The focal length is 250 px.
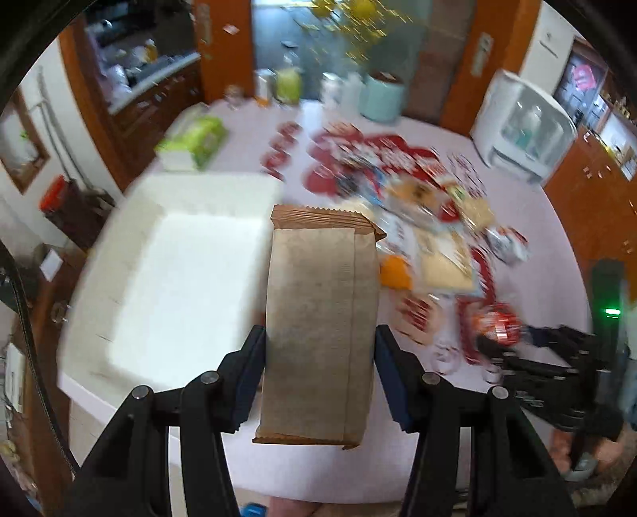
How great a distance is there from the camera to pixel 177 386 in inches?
9.49

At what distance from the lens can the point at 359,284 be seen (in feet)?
0.385

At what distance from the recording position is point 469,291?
1.009 ft

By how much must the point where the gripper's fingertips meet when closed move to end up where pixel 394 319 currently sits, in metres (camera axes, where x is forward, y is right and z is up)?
(0.174, 0.102, -0.031)

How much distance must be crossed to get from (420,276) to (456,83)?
63.2cm

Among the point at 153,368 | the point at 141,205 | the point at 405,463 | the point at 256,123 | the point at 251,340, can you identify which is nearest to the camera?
the point at 251,340

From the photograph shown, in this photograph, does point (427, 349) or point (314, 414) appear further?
point (427, 349)

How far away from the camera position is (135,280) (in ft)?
0.996

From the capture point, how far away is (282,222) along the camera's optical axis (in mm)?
121

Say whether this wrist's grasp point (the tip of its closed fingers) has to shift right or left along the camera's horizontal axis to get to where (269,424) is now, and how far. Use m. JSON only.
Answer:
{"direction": "left", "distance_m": 0.023}

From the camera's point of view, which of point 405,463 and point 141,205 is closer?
point 405,463

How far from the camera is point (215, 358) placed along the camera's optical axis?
264mm

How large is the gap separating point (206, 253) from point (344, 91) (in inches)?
20.13

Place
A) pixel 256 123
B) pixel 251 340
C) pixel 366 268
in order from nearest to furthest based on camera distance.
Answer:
pixel 251 340
pixel 366 268
pixel 256 123

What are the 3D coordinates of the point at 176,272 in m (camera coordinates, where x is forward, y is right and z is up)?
(0.316, -0.205, -0.004)

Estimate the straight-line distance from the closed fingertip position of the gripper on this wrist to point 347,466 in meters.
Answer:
0.212

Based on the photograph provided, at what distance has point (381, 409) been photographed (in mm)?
249

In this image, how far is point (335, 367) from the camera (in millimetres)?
108

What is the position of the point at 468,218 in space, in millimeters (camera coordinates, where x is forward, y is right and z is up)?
(367, 268, 91)

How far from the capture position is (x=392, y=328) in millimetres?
299

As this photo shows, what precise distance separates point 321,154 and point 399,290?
316 mm

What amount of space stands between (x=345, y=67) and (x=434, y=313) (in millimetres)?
676

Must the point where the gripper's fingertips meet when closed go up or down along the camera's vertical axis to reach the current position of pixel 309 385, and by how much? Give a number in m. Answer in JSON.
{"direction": "down", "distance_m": 0.020}

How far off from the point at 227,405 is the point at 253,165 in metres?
0.454

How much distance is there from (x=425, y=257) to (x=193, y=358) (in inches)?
13.32

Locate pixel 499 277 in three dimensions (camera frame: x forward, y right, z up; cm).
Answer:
(34.7, 32.4, -1.4)
